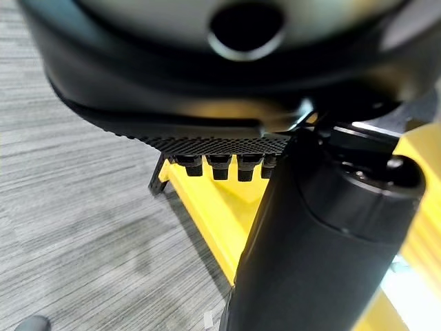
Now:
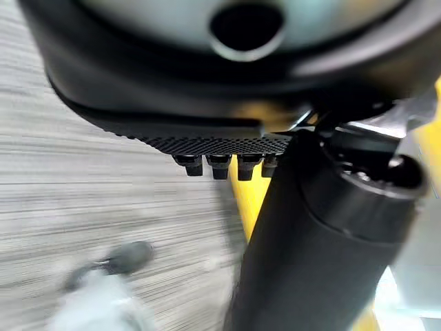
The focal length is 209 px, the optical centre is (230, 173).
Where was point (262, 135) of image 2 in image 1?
on the gripper
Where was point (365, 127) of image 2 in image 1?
moved
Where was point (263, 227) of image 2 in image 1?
on the gripper
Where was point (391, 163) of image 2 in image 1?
on the gripper
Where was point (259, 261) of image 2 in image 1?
on the gripper
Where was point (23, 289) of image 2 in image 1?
out of view
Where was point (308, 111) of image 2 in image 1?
on the gripper
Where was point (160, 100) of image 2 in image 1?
on the gripper
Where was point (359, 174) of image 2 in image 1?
on the gripper
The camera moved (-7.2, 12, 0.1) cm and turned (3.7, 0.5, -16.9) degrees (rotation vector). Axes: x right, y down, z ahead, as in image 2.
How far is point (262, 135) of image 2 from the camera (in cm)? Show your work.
Same point in image 1: it moves with the camera, so can't triangulate
Depth ≈ 6.7 cm
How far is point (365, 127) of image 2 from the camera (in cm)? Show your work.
Same point in image 1: it moved, so can't triangulate
Depth ≈ 5.1 cm
